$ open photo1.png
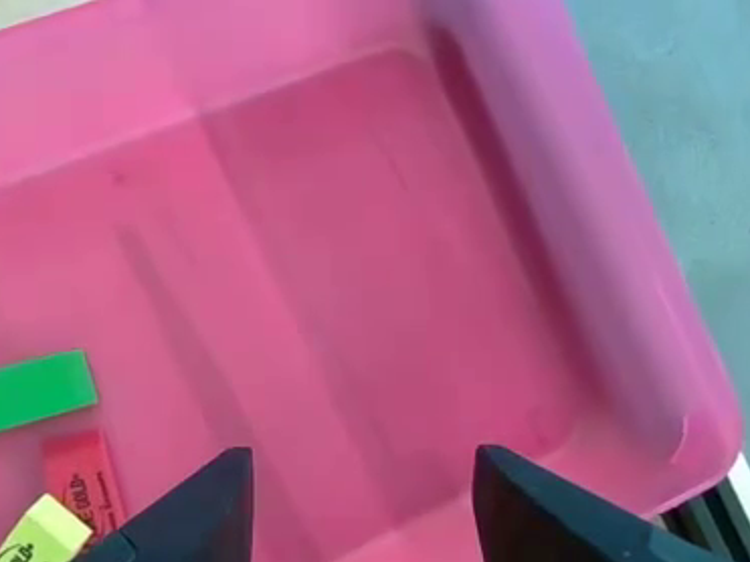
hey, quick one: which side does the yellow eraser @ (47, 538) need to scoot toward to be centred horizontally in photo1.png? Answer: right
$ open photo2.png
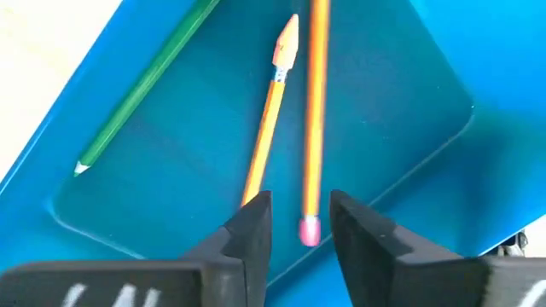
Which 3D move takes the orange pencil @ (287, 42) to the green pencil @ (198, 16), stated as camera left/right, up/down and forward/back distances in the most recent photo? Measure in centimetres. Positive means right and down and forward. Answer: -4.2, -1.0, -0.6
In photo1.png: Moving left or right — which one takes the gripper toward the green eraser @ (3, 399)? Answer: left
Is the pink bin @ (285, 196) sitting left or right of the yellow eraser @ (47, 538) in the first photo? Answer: right
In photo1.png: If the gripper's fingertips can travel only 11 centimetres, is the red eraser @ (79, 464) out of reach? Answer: yes
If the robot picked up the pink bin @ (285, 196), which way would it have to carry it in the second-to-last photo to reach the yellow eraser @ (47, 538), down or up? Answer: down
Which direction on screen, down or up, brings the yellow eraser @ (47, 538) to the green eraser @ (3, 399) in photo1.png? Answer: up
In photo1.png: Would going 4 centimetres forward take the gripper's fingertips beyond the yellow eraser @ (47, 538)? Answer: no
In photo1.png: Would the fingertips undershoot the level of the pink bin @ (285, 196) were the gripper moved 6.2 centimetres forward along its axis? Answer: yes
